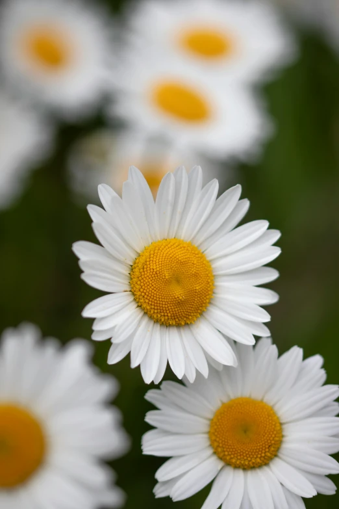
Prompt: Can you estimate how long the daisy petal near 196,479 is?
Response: Approx. 1.4 centimeters.

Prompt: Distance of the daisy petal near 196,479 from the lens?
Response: Approx. 21.2 centimeters.

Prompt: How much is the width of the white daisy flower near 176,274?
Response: Approx. 4.8 centimeters.

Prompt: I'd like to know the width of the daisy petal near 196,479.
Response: Approx. 0.5 centimeters.

